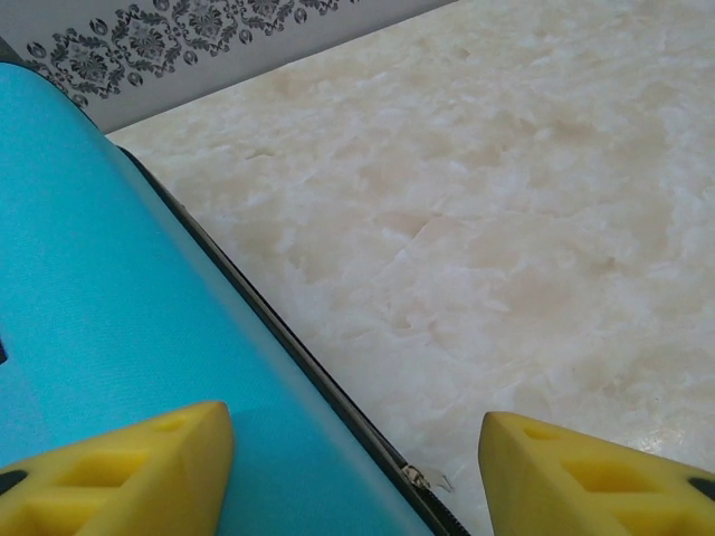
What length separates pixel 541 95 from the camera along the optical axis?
1.300 ft

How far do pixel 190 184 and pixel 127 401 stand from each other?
1.151ft

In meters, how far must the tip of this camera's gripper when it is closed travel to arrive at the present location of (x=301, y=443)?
0.013

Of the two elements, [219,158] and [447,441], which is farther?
[219,158]

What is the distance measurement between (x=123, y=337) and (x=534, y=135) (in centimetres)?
36.9

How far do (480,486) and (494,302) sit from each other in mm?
121

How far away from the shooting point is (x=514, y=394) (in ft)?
0.927

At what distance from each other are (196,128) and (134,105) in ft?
0.244

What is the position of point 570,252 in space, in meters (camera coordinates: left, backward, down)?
(-0.162, -0.321, -0.014)

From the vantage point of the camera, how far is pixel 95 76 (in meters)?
0.425

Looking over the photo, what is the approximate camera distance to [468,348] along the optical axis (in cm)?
30.1

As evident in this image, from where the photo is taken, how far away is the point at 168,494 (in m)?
0.066

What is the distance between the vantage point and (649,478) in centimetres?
6.4

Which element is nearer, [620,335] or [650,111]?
[620,335]

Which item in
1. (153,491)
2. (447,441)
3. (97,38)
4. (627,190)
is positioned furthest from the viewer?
(97,38)

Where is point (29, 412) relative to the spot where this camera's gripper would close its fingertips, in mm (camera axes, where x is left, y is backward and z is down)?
(76, -8, -1)

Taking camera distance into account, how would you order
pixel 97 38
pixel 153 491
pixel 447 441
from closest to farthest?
pixel 153 491 < pixel 447 441 < pixel 97 38

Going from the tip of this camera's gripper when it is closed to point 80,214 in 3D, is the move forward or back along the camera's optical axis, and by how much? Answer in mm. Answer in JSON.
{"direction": "forward", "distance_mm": 40}

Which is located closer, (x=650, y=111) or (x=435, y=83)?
(x=650, y=111)

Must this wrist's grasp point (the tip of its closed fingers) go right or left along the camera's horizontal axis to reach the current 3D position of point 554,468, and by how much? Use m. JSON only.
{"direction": "right", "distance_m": 0.031}

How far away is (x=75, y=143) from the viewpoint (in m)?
0.161

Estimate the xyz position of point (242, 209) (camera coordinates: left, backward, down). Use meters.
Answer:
(0.095, -0.391, -0.056)

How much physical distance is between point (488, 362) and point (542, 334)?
0.137 feet

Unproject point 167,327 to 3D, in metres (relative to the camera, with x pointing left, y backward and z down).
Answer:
(0.048, -0.114, 0.015)

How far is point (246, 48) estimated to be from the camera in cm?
45.3

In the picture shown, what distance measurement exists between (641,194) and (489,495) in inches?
12.99

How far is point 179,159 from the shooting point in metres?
0.435
